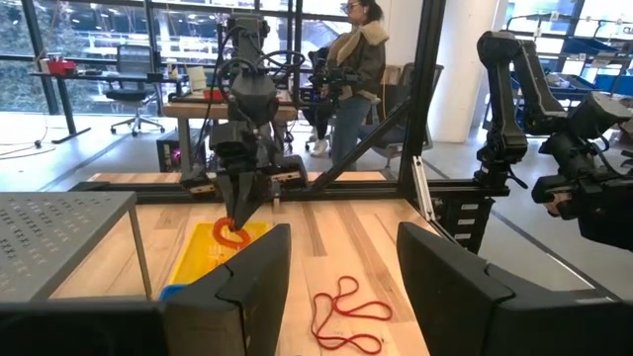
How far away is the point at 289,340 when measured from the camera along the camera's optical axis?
0.373 meters

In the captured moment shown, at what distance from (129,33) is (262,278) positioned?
4558mm

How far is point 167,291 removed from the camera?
356 mm

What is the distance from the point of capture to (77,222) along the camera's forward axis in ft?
0.989

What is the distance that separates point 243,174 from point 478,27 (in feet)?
13.697

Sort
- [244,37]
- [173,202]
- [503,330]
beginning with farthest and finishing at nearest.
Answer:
1. [173,202]
2. [244,37]
3. [503,330]

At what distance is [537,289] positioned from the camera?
63mm

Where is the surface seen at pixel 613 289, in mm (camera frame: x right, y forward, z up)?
(1658, 1782, -608)

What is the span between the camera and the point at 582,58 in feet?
13.355

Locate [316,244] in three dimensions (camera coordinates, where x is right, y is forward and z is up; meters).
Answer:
(-0.004, 0.566, -0.112)

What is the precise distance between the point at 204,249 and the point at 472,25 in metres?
4.184

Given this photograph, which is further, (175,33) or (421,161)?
(175,33)

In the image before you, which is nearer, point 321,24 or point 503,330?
point 503,330

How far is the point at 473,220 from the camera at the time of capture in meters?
0.809

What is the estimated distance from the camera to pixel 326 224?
634 mm

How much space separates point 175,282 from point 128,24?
4300 millimetres

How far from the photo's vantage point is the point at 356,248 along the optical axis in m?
0.562
